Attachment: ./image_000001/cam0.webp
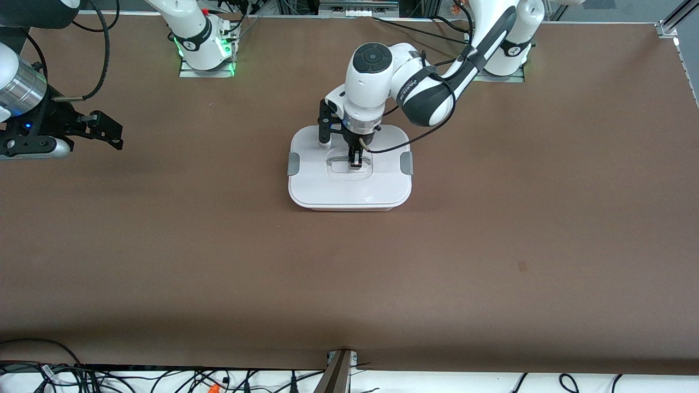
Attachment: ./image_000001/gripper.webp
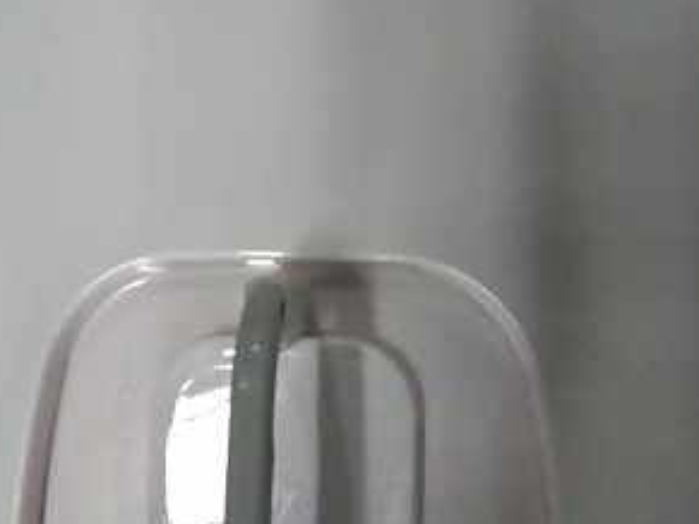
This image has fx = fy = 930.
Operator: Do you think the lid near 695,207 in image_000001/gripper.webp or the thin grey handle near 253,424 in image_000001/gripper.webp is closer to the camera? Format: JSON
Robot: {"answer": "thin grey handle"}
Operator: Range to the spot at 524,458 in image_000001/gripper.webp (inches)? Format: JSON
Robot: {"answer_in": 7.6}
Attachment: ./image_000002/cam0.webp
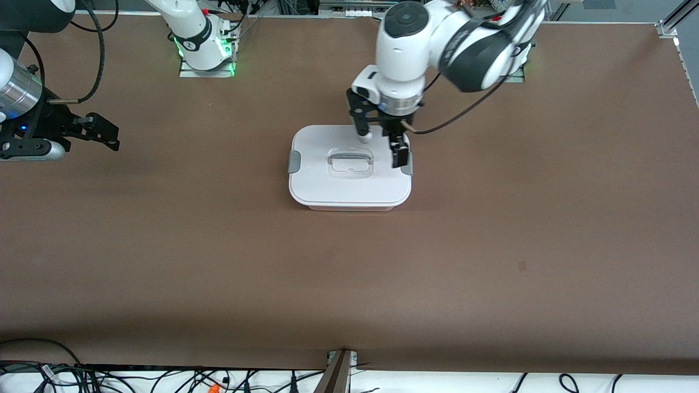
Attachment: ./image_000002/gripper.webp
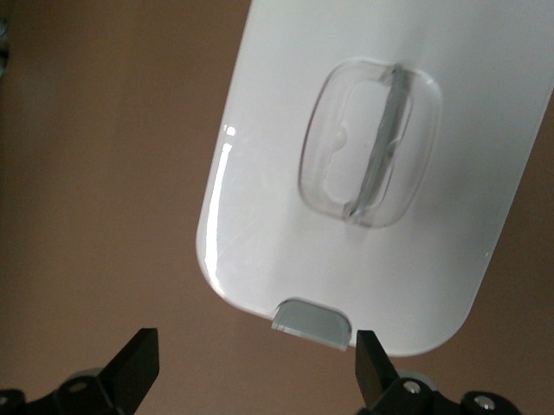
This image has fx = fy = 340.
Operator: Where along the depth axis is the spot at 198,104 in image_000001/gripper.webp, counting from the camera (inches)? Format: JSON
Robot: {"answer_in": 8.5}
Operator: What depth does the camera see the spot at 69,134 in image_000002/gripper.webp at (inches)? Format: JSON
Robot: {"answer_in": 18.1}
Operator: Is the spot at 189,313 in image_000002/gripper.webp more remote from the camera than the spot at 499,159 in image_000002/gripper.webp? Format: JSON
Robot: {"answer": true}
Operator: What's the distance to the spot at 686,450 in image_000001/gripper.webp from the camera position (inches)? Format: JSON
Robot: {"answer_in": 7.5}
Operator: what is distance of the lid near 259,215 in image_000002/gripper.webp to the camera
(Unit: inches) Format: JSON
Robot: {"answer_in": 11.1}
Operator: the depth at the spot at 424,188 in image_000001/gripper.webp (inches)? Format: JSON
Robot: {"answer_in": 8.2}
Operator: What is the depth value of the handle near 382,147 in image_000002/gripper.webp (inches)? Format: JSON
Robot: {"answer_in": 10.3}
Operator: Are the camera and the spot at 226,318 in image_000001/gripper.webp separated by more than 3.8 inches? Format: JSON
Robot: {"answer": true}
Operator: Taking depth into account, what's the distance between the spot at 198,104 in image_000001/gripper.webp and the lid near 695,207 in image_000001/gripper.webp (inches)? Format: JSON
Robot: {"answer_in": 4.4}
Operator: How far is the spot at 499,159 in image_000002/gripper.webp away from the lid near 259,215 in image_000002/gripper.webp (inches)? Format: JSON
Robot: {"answer_in": 7.5}
